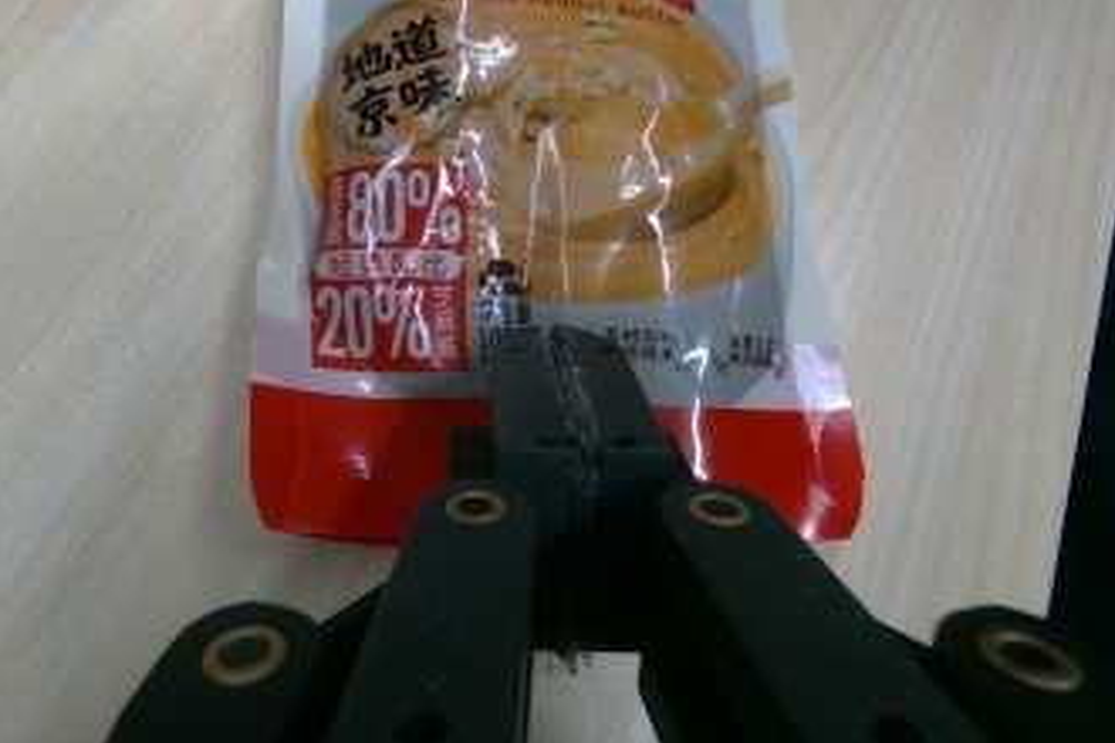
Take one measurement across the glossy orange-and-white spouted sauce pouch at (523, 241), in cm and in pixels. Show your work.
Actual size: about 9.1 cm
Edge pixels: (265, 241), (805, 241)
Apparent size = 805 - 265 = 540 px
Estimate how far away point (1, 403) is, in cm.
10.3
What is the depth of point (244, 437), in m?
0.108
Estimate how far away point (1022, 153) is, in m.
0.146
